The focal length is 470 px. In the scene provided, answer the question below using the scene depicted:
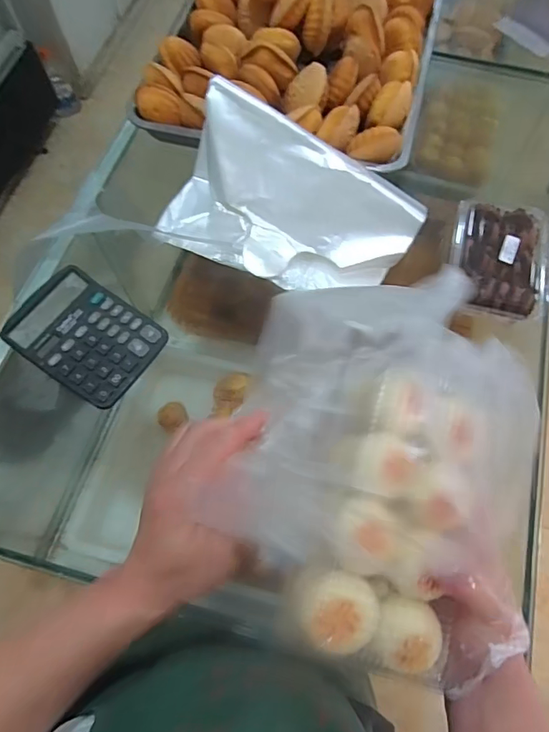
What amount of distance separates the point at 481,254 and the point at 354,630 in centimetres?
46.0

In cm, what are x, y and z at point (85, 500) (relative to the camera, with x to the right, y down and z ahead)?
(-31.9, 23.3, 80.7)

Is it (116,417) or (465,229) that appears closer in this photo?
(465,229)

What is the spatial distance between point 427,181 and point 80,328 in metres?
0.792

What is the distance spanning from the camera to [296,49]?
71.9cm

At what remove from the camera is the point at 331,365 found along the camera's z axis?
0.341 m

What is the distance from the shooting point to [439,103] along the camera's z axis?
1119 millimetres

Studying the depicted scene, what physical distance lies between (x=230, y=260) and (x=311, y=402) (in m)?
0.333

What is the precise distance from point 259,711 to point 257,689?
0.030m

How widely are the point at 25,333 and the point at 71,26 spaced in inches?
84.48

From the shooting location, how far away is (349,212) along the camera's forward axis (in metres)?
0.574

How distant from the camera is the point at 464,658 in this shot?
0.284 metres

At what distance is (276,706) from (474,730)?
0.138 m

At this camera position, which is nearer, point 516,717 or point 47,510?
point 516,717

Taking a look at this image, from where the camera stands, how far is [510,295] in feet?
1.777

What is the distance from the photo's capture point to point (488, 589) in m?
0.285

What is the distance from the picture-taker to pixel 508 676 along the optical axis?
0.296m

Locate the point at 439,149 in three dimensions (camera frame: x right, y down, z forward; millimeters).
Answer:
(374, -481, 1051)

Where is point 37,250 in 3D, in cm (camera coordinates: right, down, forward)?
(-29.6, -14.3, 61.3)

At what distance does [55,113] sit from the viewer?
2.138m

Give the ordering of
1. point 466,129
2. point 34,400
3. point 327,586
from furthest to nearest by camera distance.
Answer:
point 466,129, point 34,400, point 327,586

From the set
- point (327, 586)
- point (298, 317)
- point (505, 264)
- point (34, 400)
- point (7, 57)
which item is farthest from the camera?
point (7, 57)
